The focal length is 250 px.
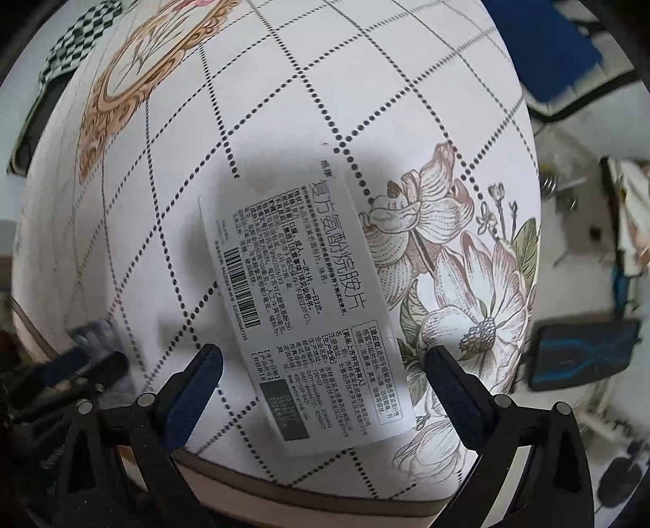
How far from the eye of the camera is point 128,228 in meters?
0.107

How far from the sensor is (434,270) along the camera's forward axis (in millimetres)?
92

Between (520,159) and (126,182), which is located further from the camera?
(126,182)

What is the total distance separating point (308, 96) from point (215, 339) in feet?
0.393

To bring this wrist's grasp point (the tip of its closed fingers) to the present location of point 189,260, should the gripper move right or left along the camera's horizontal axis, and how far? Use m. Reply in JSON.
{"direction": "left", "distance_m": 0.061}

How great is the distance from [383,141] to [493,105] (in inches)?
2.85

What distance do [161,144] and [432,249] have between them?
0.147 m

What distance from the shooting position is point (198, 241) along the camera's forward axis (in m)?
0.102

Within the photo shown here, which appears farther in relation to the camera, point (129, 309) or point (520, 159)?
point (129, 309)

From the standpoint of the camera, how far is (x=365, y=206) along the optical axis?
95 millimetres

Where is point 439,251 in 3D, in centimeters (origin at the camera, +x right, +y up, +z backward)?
(4.6, 1.0, -9.2)

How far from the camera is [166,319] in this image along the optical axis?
0.344 ft

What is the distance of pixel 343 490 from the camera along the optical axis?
98 mm

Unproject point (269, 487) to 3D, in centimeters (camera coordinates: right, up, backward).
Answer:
(-3.0, -12.1, -10.3)

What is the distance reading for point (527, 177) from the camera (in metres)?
0.085

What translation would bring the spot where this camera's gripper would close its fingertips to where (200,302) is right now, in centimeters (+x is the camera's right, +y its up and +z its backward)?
(-5.6, 2.5, 2.6)

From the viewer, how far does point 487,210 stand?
8.9cm

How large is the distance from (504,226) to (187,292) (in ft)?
0.478

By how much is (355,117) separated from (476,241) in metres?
0.074

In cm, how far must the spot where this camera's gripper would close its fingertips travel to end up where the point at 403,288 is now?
5.6

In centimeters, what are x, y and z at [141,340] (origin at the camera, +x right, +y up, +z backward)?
(-9.8, -3.5, -10.8)

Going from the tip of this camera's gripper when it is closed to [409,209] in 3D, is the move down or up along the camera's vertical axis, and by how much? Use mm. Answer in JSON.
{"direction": "up", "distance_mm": 63}

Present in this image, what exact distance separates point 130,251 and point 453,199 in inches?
6.32

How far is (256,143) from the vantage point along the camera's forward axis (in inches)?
3.86
